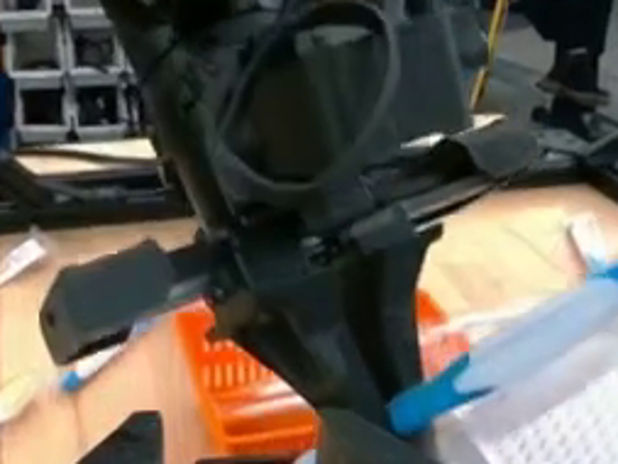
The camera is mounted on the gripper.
Depth of the spot at pixel [411, 406] from the viewer? (in meters) Answer in a sentence.

It's about 0.261 meters away.

Quick one: the spot at pixel [265, 323] or the spot at pixel [76, 455], which is farther out from the camera? Answer in a sentence.

The farther one is the spot at pixel [76, 455].

Measured from the camera, is the spot at pixel [103, 91] farther than the spot at pixel [252, 338]?

yes

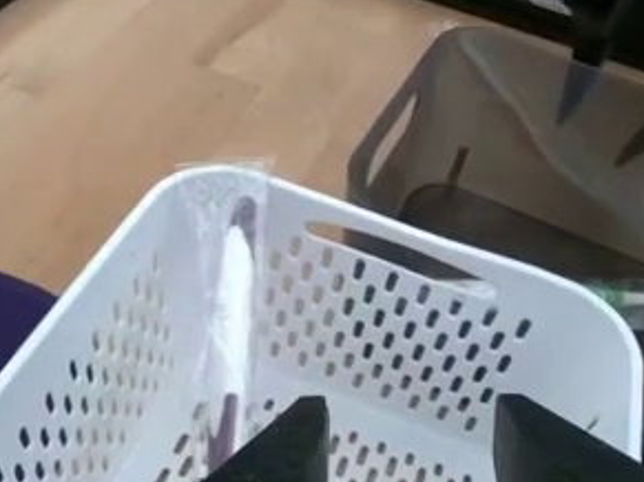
Depth of the spot at pixel [226, 51] from the viewer? (in meters) Answer in a sentence.

It's about 0.421 meters away.

Quick one: the spot at pixel [158, 49] or the spot at pixel [543, 418], which is farther out from the camera? Answer in a sentence.

The farther one is the spot at pixel [158, 49].

Measured from the camera, is the spot at pixel [333, 191] farther than the spot at pixel [317, 304]?

yes

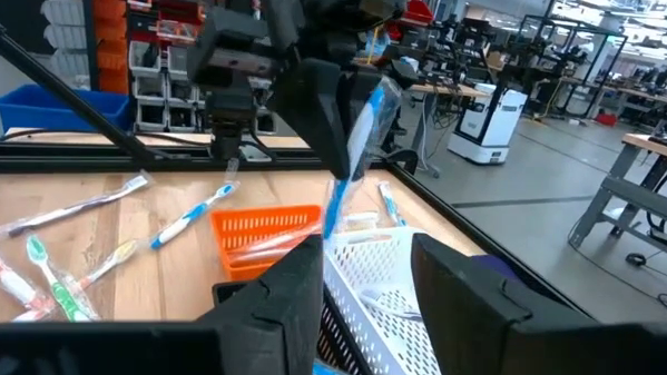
Depth of the spot at pixel [451, 187] from the viewer? (in meters) Answer in a sentence.

It's about 3.018 meters away.

Quick one: the spot at pixel [271, 245] or the spot at pixel [125, 45], which is farther out from the camera? Answer in a sentence.

The farther one is the spot at pixel [125, 45].

Measured from the camera, is the spot at pixel [174, 189] farther than the spot at pixel [470, 135]?

no

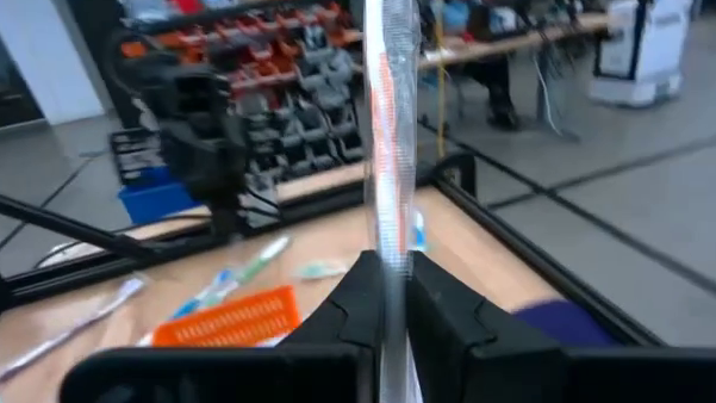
Depth of the spot at pixel [50, 93] from the viewer? (in meters) Answer in a sentence.

It's about 4.384 meters away.

Quick one: the spot at pixel [38, 326] or the spot at pixel [481, 63], which is farther out from the camera? Answer in a sentence.

The farther one is the spot at pixel [481, 63].

Measured from the camera, is the spot at pixel [475, 14] farther than the spot at pixel [329, 10]?

yes

